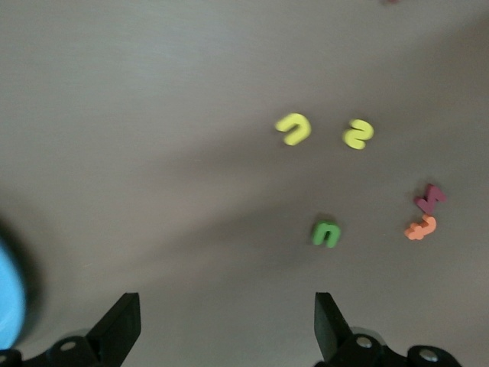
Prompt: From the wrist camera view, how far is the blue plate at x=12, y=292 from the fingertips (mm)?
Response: Approximately 228 mm.

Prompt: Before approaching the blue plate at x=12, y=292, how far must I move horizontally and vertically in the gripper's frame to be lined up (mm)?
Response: Left by 202 mm; down by 42 mm.

